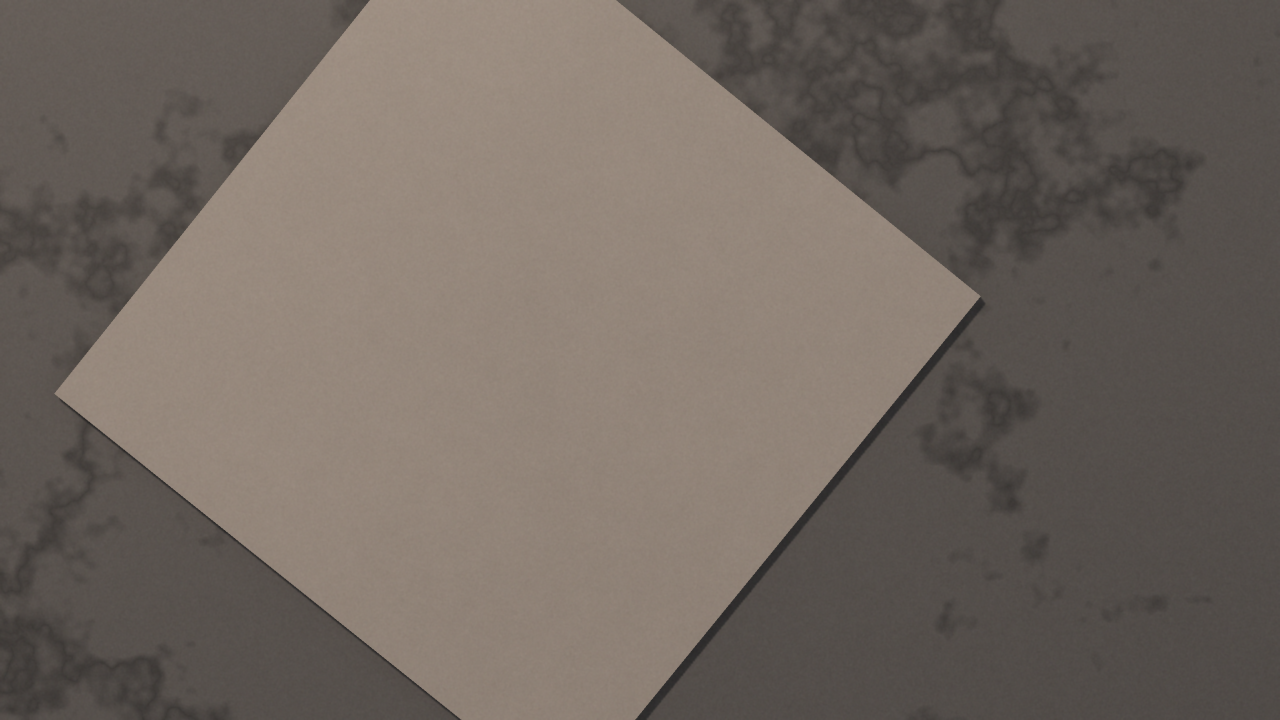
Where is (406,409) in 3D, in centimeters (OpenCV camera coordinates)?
(-3.9, 0.8, 68.9)

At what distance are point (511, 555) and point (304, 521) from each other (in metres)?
0.04

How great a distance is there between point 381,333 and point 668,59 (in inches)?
2.58

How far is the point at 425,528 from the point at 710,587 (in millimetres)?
48

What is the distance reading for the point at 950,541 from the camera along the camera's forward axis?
694 millimetres

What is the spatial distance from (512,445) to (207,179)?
67 millimetres

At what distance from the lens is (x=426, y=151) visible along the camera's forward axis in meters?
0.69

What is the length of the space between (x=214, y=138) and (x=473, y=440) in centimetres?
6.6

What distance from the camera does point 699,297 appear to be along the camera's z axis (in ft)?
2.26

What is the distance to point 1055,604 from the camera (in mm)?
695

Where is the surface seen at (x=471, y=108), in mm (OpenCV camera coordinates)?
(-28, -41, 686)

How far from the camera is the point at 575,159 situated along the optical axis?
68.7cm

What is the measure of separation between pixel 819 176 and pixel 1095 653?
0.09 m

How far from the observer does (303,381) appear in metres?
0.69

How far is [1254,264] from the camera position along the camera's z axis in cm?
69.1

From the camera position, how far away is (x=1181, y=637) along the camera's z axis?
69.5cm

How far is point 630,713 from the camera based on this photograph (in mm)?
693

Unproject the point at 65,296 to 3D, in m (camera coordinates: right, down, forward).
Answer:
(-0.095, -0.011, 0.692)
